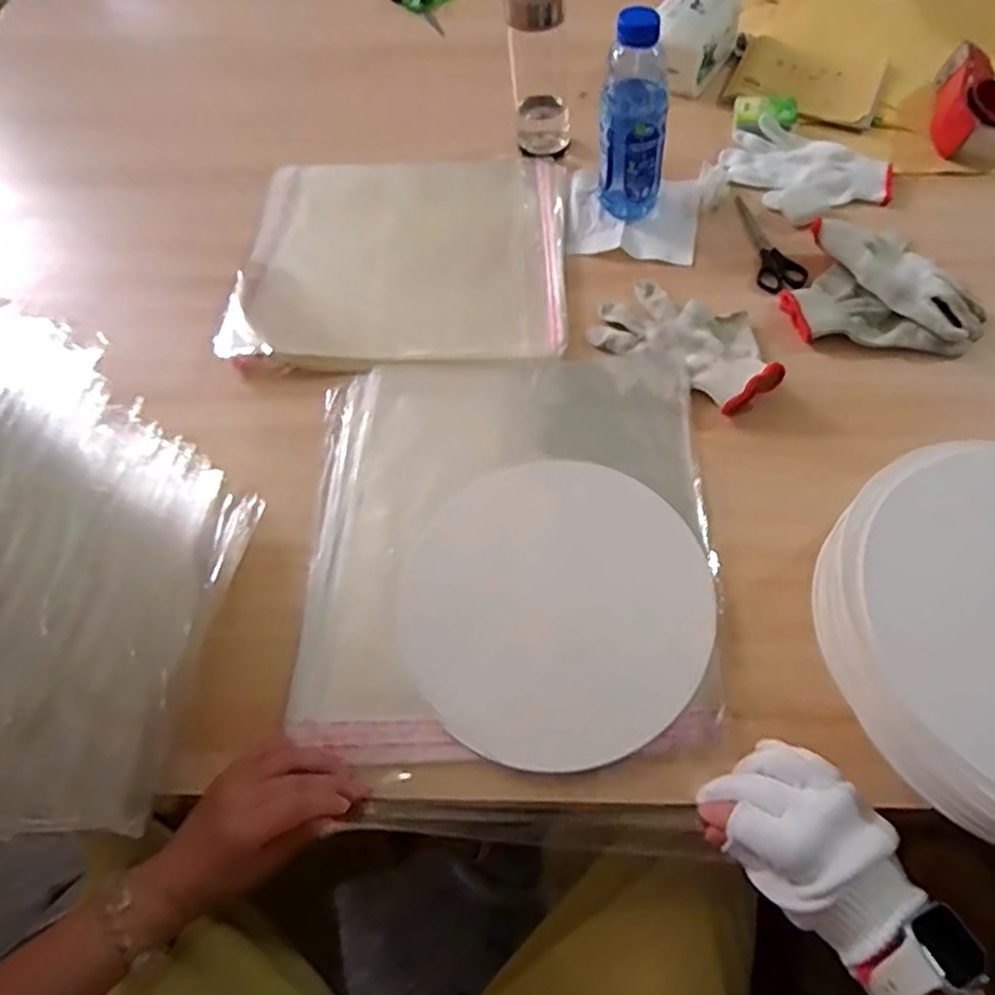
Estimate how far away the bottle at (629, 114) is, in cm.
70.7
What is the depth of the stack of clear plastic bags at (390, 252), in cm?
73.7
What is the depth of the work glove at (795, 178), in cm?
80.0
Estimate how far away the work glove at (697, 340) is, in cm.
66.1
